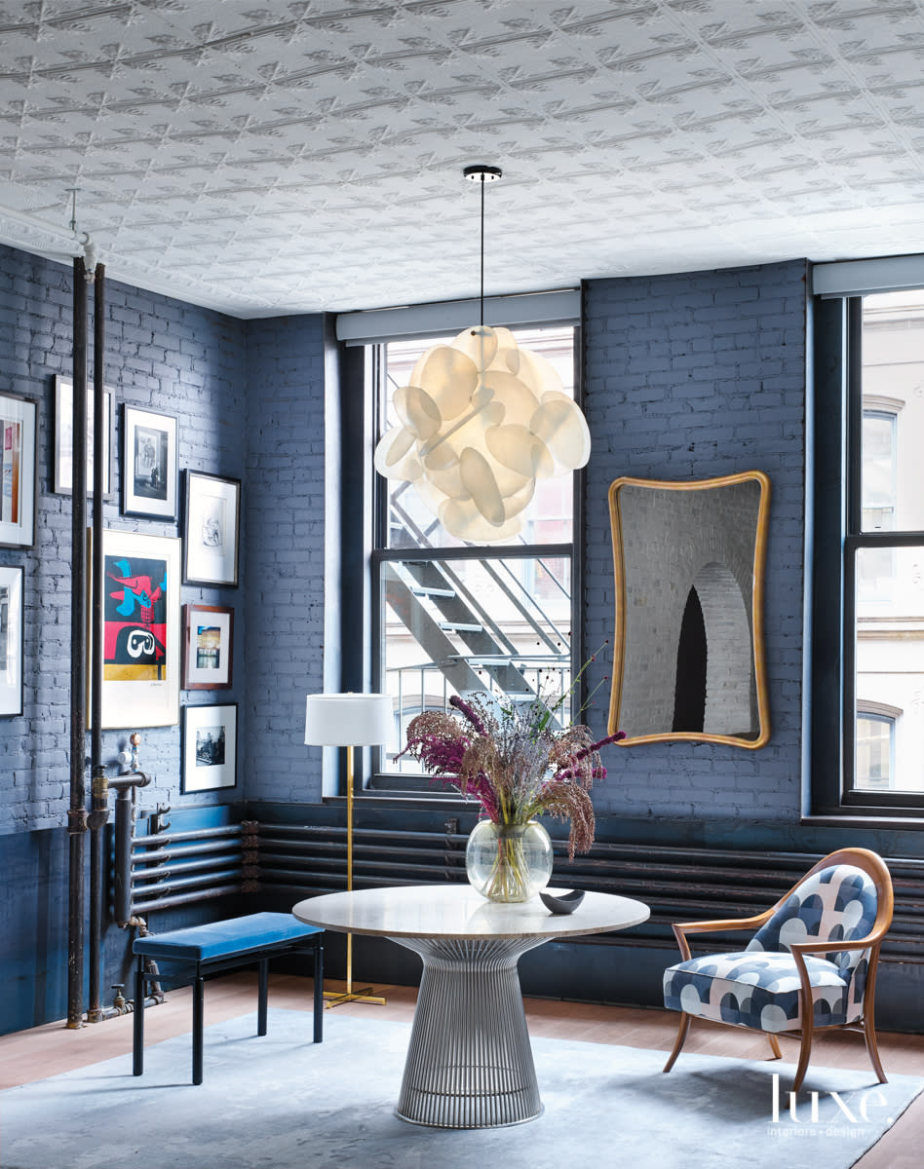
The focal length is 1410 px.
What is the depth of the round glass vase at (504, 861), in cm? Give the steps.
Edges: (465, 860), (553, 860)
Physical size ≈ 31.2 cm
Size in pixels = 553 - 465 = 88 px
Depth = focal length × physical size / size in pixels = 1410 × 31.2 / 88 = 499.9 cm
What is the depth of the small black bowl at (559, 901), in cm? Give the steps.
Edges: (539, 896), (585, 893)
Physical size ≈ 15.7 cm
Size in pixels = √((585 - 539)² + (896 - 893)²) = 46 px
Depth = focal length × physical size / size in pixels = 1410 × 15.7 / 46 = 481.2 cm
